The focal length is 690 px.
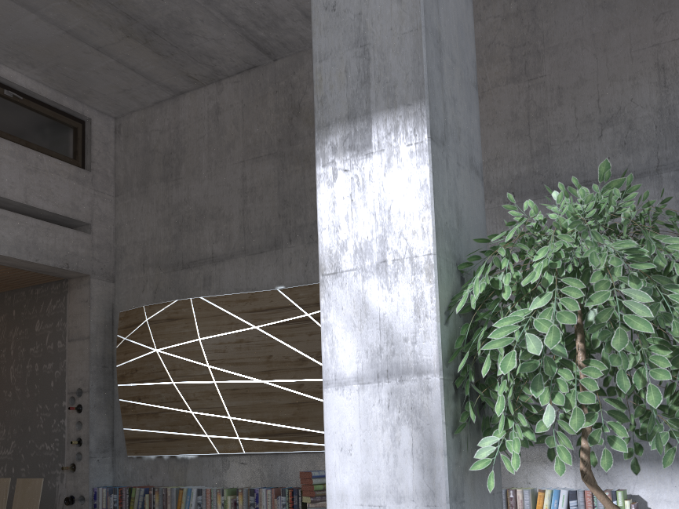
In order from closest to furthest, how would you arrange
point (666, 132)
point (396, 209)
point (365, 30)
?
point (396, 209)
point (365, 30)
point (666, 132)

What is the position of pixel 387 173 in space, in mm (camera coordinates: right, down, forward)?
(148, -244, 2176)

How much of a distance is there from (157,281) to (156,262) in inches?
8.4

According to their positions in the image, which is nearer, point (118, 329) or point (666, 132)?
point (666, 132)

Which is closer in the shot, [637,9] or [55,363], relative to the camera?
[637,9]

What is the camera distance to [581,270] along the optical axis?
6.33ft

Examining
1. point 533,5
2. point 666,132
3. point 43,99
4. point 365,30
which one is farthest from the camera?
point 43,99

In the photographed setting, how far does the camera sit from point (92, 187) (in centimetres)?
769

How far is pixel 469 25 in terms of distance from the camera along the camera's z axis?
2646mm

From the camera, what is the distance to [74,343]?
736 cm

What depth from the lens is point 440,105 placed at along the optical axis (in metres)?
2.25

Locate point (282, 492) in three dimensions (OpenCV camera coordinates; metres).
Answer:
(-0.50, 2.05, 5.72)

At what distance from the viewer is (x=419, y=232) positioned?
2.08 meters

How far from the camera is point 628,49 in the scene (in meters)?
5.35

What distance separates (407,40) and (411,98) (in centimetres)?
19

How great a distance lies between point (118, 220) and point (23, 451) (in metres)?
2.76

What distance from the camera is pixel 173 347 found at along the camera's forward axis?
6.63m

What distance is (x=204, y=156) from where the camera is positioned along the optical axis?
736cm

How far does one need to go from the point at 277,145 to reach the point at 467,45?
4.43 metres

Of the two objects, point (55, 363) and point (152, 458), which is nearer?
point (152, 458)

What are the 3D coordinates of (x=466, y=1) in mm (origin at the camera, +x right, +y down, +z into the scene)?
(465, -911, 2660)

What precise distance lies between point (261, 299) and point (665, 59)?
3817 millimetres

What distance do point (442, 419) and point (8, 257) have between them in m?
5.90
